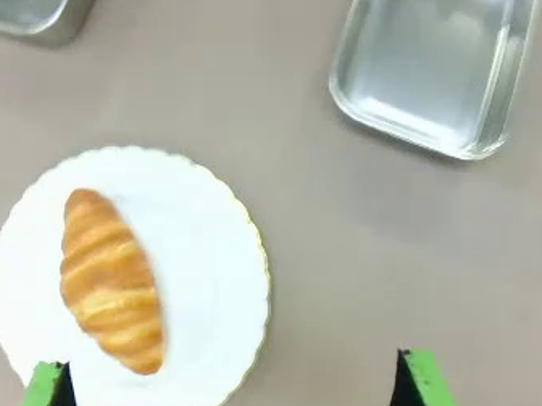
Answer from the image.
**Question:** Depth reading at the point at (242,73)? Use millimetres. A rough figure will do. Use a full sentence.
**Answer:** The camera is separated from the point at (242,73) by 444 mm.

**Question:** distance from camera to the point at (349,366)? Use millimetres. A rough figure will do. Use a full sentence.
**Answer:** From where the picture was taken, the point at (349,366) is about 420 mm away.

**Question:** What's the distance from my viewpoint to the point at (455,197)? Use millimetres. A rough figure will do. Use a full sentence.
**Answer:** The camera's distance to the point at (455,197) comes out to 426 mm.

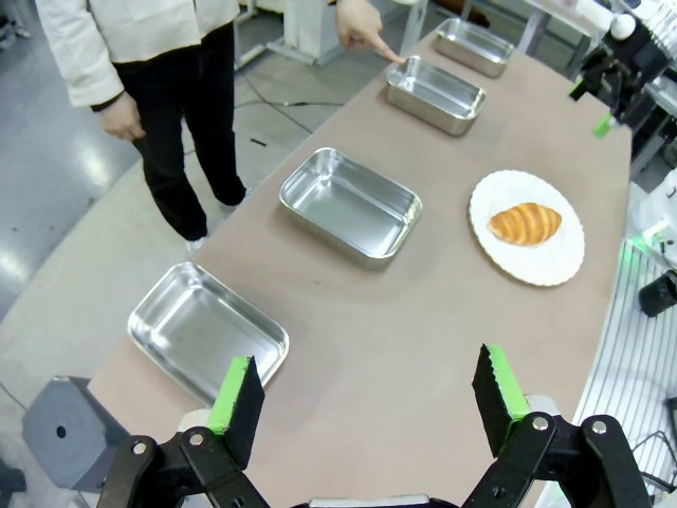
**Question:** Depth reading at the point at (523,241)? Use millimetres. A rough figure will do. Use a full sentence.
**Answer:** The camera is separated from the point at (523,241) by 564 mm.

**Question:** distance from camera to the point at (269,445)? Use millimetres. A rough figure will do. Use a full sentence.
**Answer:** From where the picture was taken, the point at (269,445) is about 425 mm away.

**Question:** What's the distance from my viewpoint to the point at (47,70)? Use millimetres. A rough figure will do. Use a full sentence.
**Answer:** The camera's distance to the point at (47,70) comes out to 2124 mm.

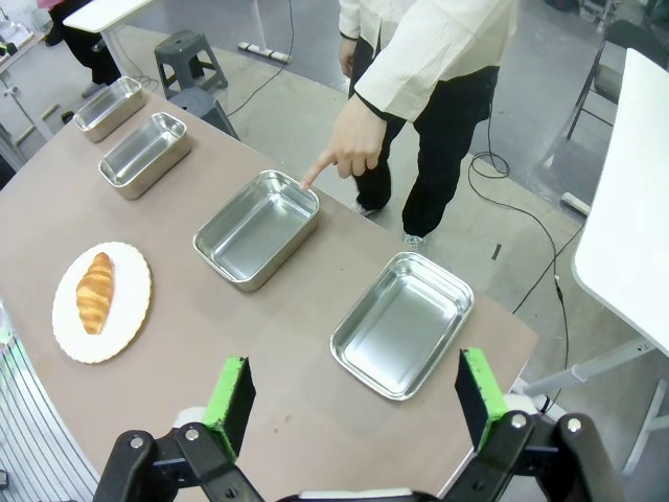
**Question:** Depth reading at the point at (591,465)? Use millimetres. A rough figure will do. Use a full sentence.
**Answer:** The camera is separated from the point at (591,465) by 67 mm.

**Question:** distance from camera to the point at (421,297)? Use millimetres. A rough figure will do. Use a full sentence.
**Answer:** From where the picture was taken, the point at (421,297) is about 540 mm away.

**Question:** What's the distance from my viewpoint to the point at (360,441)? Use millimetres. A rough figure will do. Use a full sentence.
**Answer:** The camera's distance to the point at (360,441) comes out to 452 mm.

